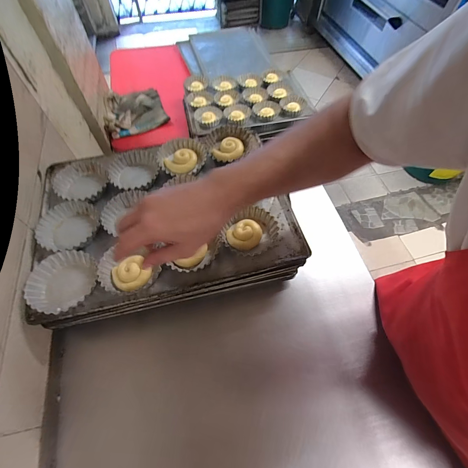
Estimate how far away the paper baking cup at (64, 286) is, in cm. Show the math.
Edge pixels: (25, 283), (96, 283)
Physical size ≈ 11.2 cm
Size in pixels = 96 - 25 = 71 px
Focal length ≈ 260 px
Depth = focal length × physical size / size in pixels = 260 × 11.2 / 71 = 41.0 cm
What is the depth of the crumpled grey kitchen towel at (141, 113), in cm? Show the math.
Edge pixels: (104, 117), (170, 117)
Physical size ≈ 26.3 cm
Size in pixels = 170 - 104 = 66 px
Depth = focal length × physical size / size in pixels = 260 × 26.3 / 66 = 103.6 cm
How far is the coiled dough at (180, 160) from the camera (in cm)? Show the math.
Edge pixels: (163, 161), (197, 161)
Physical size ≈ 7.1 cm
Size in pixels = 197 - 163 = 34 px
Depth = focal length × physical size / size in pixels = 260 × 7.1 / 34 = 54.3 cm
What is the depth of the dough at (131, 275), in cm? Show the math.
Edge pixels: (110, 273), (152, 273)
Physical size ≈ 6.7 cm
Size in pixels = 152 - 110 = 42 px
Depth = focal length × physical size / size in pixels = 260 × 6.7 / 42 = 41.5 cm
